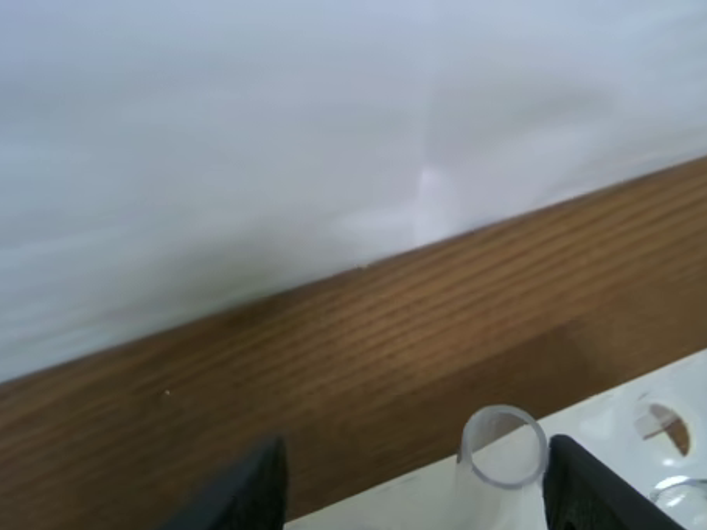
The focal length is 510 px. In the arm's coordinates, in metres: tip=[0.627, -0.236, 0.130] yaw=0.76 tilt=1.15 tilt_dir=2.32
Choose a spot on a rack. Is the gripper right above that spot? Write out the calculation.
Rack: pixel (701, 445)
Where the gripper would land: (414, 515)
Error right in the image ~ 0.077 m
Error up in the image ~ 0.022 m
Image right, in the arm's axes = (cos(yaw), sin(yaw)) = (cos(0.76), sin(0.76)) = (0.725, 0.689)
Image up, in the arm's axes = (-sin(yaw), cos(yaw)) = (-0.689, 0.725)
Move = error right * image right + error up * image up = 0.077 * (0.725, 0.689) + 0.022 * (-0.689, 0.725) = (0.041, 0.069) m
Target = tip + move = (0.627, -0.236) + (0.041, 0.069) = (0.668, -0.167) m
Length of the move = sqrt(0.041**2 + 0.069**2) = 0.080 m
Lined up (within 0.02 m)? 0.080 >= 0.02, so no
